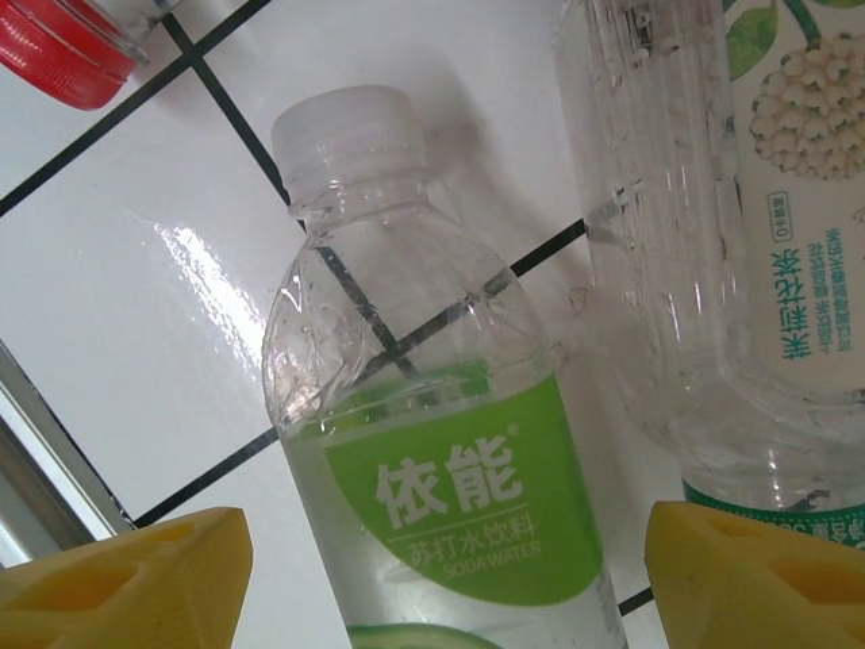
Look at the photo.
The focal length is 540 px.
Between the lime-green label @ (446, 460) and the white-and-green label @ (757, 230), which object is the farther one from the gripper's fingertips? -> white-and-green label
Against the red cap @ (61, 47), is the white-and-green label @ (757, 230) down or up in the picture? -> down
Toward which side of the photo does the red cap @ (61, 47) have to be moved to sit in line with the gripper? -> right
